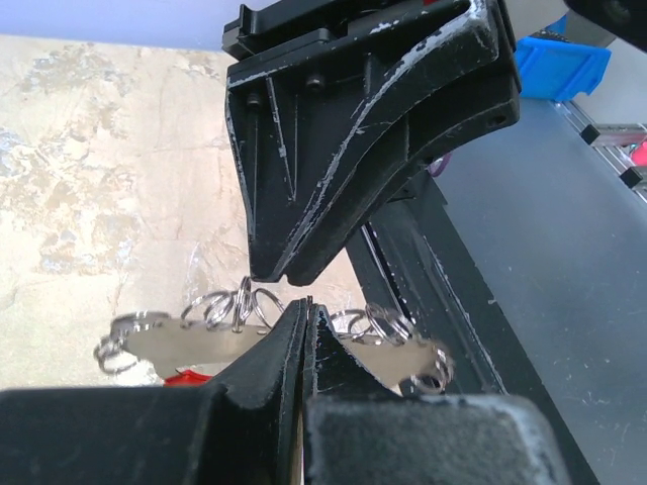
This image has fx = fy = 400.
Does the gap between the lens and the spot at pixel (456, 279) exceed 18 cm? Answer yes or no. Yes.
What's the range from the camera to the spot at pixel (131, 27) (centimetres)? 60.3
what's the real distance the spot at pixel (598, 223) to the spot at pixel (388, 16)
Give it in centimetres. 60.1
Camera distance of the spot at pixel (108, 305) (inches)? 13.5
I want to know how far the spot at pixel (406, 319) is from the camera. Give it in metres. 0.409
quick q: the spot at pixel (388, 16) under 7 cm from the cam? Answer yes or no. No.
